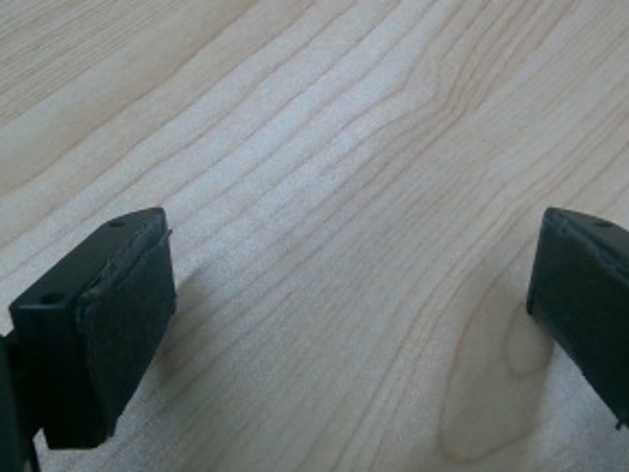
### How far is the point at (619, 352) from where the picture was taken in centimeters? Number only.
7.2

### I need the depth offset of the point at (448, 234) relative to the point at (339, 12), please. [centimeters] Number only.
-3.3

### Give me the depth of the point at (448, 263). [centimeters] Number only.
10.9

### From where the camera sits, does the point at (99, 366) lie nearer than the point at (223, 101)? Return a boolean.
True

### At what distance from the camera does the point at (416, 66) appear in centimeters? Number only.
13.6

